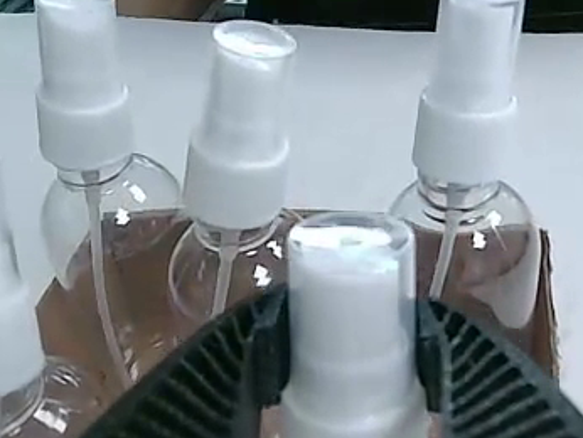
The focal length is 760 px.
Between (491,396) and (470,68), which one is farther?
(470,68)

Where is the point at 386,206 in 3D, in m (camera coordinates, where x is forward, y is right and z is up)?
(0.330, 0.042, 0.006)

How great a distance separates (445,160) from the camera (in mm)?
173

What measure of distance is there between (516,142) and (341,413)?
24.1cm

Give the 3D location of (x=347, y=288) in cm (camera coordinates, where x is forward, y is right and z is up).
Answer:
(12.2, 0.9, -1.1)

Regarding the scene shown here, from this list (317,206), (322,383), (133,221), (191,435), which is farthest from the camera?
(317,206)

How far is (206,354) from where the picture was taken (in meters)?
0.114

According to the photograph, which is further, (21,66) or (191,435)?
(21,66)

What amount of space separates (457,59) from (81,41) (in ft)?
0.272

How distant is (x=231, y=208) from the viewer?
0.548 ft

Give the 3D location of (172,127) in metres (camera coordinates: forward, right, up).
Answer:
(0.396, -0.060, 0.047)

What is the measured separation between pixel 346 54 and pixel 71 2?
0.865ft

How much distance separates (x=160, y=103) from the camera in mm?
415

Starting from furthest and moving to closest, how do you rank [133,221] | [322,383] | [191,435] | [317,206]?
[317,206]
[133,221]
[322,383]
[191,435]

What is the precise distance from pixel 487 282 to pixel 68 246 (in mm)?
113

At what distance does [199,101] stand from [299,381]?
295 mm

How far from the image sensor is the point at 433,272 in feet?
0.614

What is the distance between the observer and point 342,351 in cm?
12.7

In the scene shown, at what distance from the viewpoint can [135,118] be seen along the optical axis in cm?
40.7

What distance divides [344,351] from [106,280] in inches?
4.34

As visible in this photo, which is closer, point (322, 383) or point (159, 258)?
point (322, 383)

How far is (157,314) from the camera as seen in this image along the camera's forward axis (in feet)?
0.762

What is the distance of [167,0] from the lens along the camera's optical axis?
1399 millimetres
